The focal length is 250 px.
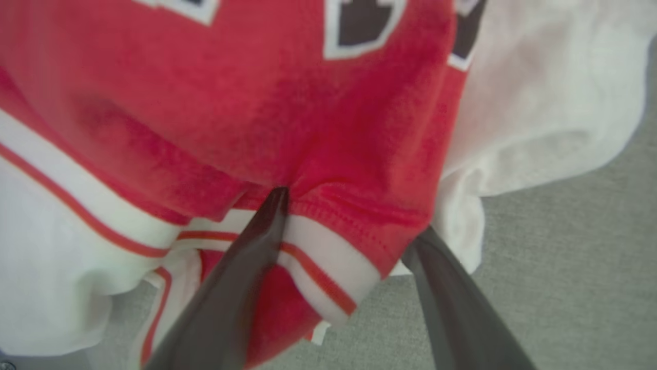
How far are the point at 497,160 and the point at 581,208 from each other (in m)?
0.03

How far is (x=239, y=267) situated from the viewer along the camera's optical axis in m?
0.07

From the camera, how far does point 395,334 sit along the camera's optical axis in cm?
10.0

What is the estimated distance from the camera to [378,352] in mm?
103

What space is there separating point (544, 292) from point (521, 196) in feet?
0.13

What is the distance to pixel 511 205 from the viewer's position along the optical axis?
84 millimetres

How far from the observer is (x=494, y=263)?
0.09m

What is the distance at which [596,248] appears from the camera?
83mm

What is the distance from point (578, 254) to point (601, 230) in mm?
11

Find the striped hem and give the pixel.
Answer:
(328, 262)

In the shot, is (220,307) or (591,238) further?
(591,238)

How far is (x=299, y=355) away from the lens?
10.8 cm

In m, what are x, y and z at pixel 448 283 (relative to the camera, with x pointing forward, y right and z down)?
(0.065, 0.032, 0.028)

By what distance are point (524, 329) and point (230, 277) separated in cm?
11.2

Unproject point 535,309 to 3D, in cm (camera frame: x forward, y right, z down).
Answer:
(9.1, 7.9, 5.0)

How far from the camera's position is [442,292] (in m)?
0.06

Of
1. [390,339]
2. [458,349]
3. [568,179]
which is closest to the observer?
[458,349]

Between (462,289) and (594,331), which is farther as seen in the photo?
(594,331)
